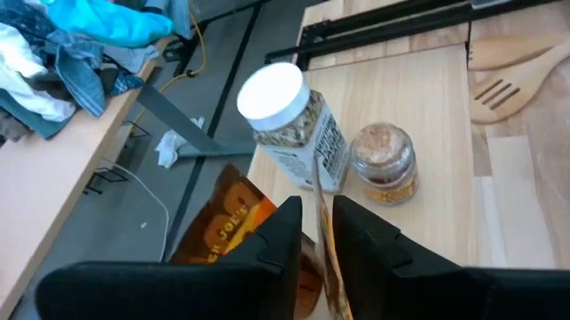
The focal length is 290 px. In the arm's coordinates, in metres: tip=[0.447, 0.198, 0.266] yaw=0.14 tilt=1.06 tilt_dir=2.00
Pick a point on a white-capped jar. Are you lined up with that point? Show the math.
White-capped jar: at (287, 113)
Where the gripper would land if it went straight down: (411, 315)
Error right in the picture ~ -0.016 m
Error up in the picture ~ 0.069 m
Picture right, in the arm's axes = (cos(yaw), sin(yaw)) = (cos(0.14), sin(0.14)) = (0.990, 0.140)
Picture up, in the arm's axes = (-sin(yaw), cos(yaw)) = (-0.140, 0.990)
Move = error right * picture right + error up * picture up = -0.016 * (0.990, 0.140) + 0.069 * (-0.140, 0.990) = (-0.026, 0.066) m
Goal = tip + move = (0.447, 0.198) + (-0.026, 0.066) = (0.421, 0.264) m
Length of the move = sqrt((-0.026)**2 + 0.066**2) = 0.071 m
Lined up (within 0.02 m)? 0.071 >= 0.02, so no
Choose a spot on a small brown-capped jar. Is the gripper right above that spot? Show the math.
Small brown-capped jar: at (384, 162)
Where the gripper would land if it went straight down: (411, 315)
Error right in the picture ~ 0.025 m (measured in the arm's xy plane; from this camera angle, the point appears left of the landing spot)
Error up in the picture ~ 0.054 m
Picture right, in the arm's axes = (cos(yaw), sin(yaw)) = (cos(0.14), sin(0.14)) = (0.990, 0.140)
Picture up, in the arm's axes = (-sin(yaw), cos(yaw)) = (-0.140, 0.990)
Move = error right * picture right + error up * picture up = 0.025 * (0.990, 0.140) + 0.054 * (-0.140, 0.990) = (0.017, 0.057) m
Goal = tip + move = (0.447, 0.198) + (0.017, 0.057) = (0.464, 0.255) m
Length of the move = sqrt(0.017**2 + 0.057**2) = 0.059 m
Lined up (within 0.02 m)? 0.059 >= 0.02, so no
